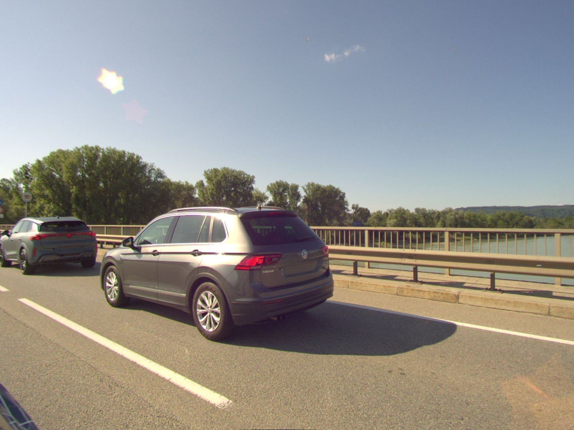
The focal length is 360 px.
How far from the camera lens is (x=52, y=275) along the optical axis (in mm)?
9714

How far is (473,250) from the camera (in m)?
7.37

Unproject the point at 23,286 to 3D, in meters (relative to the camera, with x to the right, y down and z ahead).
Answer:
(-6.01, 1.59, 8.08)

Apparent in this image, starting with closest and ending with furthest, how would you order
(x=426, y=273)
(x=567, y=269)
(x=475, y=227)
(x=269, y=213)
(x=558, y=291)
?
(x=269, y=213) → (x=567, y=269) → (x=558, y=291) → (x=475, y=227) → (x=426, y=273)

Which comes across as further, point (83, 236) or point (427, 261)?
point (83, 236)

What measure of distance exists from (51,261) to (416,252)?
910cm

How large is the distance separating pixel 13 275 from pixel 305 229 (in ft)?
32.1

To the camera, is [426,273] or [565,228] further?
[426,273]

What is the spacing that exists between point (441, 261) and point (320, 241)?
3111mm

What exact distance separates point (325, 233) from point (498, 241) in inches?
172

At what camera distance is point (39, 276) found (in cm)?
962

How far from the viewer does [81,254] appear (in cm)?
1007

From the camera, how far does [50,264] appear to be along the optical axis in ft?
30.9

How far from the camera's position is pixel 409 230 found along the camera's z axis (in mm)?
8245

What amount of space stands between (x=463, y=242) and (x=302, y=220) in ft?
14.6

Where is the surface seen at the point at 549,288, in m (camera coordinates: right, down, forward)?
(4.44, 1.22, 6.14)

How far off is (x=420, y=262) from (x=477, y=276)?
5.60 ft

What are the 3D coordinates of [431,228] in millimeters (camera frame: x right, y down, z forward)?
(3167, 288, 7934)

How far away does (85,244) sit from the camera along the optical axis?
1001 centimetres

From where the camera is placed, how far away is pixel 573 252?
6407mm

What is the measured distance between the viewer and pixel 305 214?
4761 millimetres

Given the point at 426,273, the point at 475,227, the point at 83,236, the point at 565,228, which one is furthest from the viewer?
the point at 83,236

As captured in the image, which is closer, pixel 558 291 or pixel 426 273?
pixel 558 291
